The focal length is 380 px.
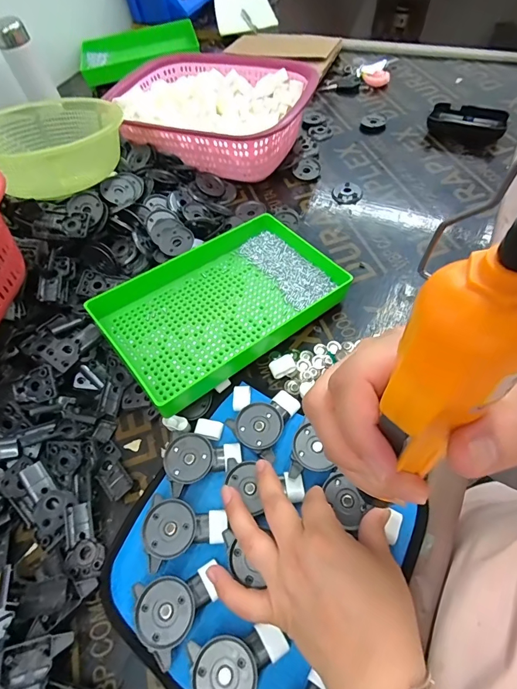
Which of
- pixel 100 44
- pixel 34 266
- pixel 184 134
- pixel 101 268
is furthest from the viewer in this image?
pixel 100 44

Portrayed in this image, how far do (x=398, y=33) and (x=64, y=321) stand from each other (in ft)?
7.783

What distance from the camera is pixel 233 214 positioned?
53.0 cm

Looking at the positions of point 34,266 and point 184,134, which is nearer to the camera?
point 34,266

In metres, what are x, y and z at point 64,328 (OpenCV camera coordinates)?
(-0.208, -0.017, 0.408)

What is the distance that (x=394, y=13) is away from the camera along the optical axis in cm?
191.9

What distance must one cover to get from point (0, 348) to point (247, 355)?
0.243 m

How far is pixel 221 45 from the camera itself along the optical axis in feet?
2.793

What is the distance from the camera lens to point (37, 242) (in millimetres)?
418

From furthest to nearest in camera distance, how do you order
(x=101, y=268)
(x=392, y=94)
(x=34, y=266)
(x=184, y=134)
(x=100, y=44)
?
1. (x=100, y=44)
2. (x=392, y=94)
3. (x=184, y=134)
4. (x=101, y=268)
5. (x=34, y=266)

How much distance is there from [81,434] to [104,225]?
25.1cm

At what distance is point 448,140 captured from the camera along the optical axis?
577 millimetres

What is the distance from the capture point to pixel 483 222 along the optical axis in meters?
0.478

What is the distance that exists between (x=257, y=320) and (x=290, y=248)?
111 mm

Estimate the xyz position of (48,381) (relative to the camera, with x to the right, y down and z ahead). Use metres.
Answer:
(-0.204, 0.036, 0.371)

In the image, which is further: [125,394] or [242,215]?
[242,215]

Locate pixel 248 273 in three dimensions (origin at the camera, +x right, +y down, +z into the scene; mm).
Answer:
(-12, -83, 450)

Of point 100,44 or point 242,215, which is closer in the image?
point 242,215

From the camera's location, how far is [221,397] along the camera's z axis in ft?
1.290

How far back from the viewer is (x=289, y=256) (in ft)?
1.498

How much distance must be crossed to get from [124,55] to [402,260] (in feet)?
2.698

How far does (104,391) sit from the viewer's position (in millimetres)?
392

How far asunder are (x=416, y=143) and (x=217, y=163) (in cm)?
30.8
